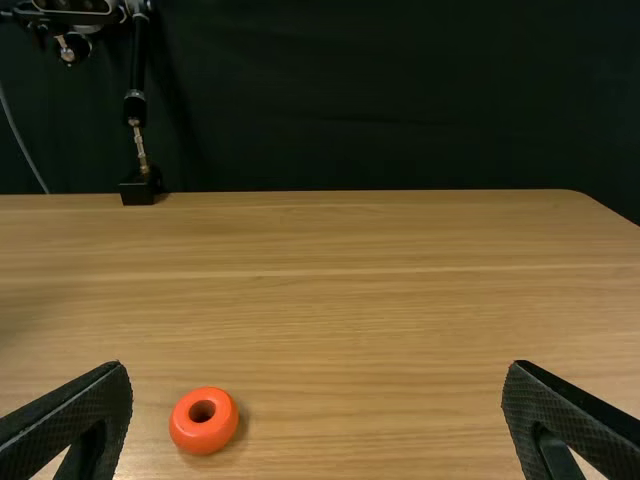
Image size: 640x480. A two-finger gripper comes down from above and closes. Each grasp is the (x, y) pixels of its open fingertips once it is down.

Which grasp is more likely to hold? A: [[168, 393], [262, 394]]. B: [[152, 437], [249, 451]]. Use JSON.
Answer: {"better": "B", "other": "slips"}

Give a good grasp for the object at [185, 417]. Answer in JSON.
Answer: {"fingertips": [[154, 445], [254, 410]]}

